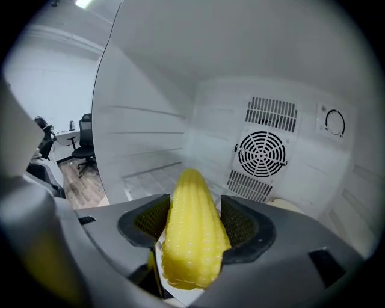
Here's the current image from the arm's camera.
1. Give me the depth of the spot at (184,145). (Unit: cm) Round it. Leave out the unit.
24
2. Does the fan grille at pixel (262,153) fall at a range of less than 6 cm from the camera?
no
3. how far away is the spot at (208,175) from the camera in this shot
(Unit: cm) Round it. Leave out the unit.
22
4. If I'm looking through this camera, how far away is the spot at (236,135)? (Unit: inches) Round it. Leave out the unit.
6
